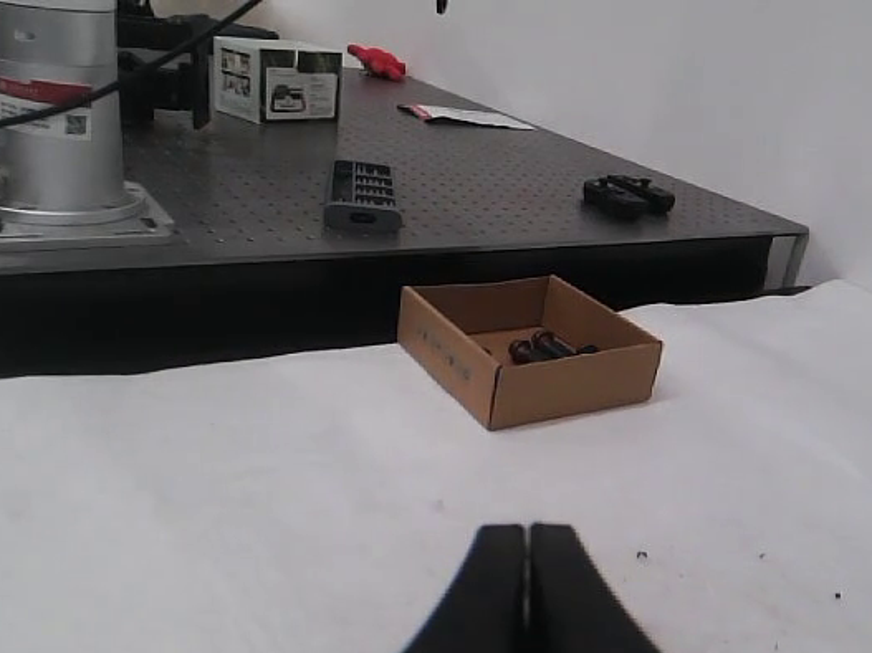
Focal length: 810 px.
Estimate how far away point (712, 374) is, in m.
0.701
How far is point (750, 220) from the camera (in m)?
1.009
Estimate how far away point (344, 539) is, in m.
0.430
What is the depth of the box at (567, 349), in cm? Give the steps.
True size: about 18.8 cm
Edge pixels: (416, 361), (662, 343)
Size in the image = sqrt((662 - 416)^2 + (361 - 343)^2) = 247 px
Distance = focal length * true size / size in the image = 810 * 18.8 / 247 = 61.7 cm
